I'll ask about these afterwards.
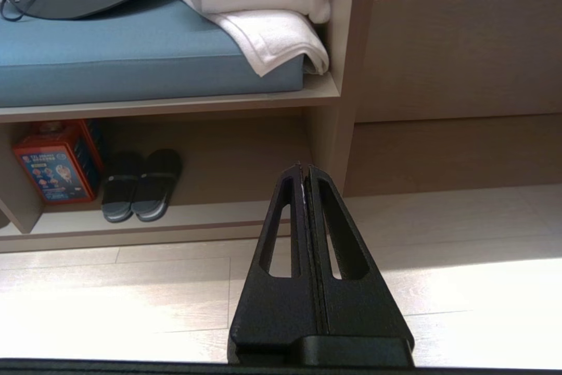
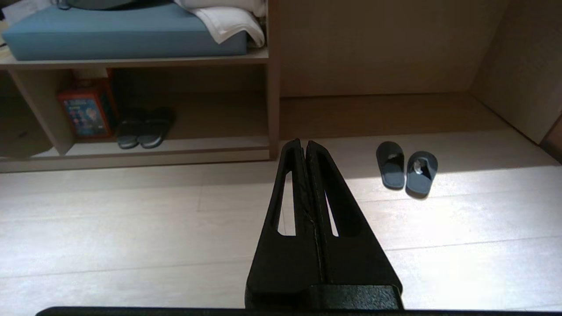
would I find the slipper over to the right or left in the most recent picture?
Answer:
right
